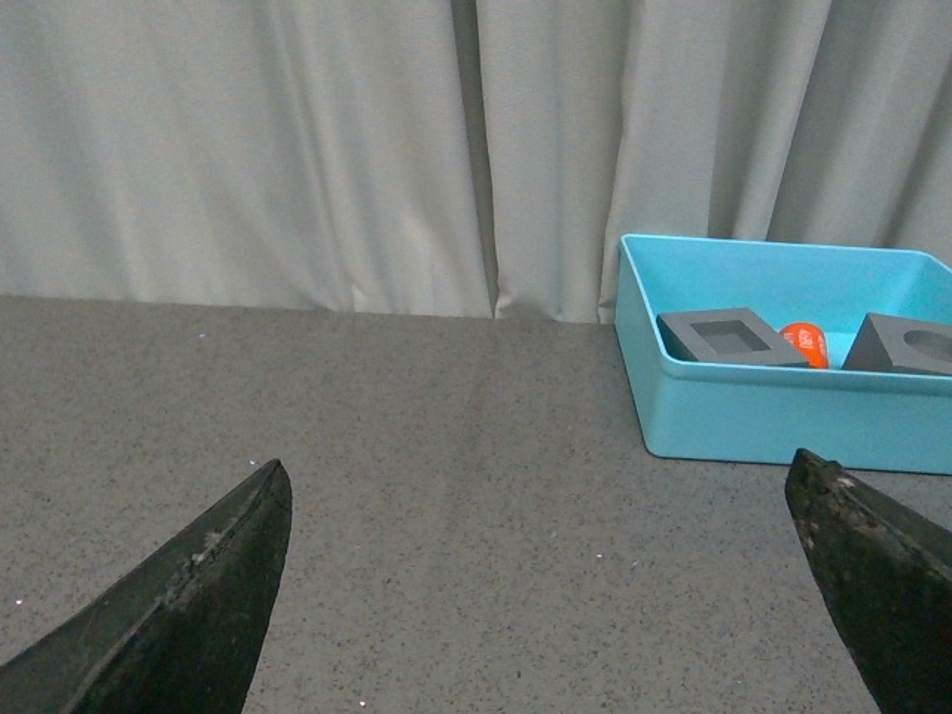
To line up with the box at (789, 409), the gripper must shift right.
The remaining forward travel before the fingers are even with the box at (789, 409) is 0.291 metres.
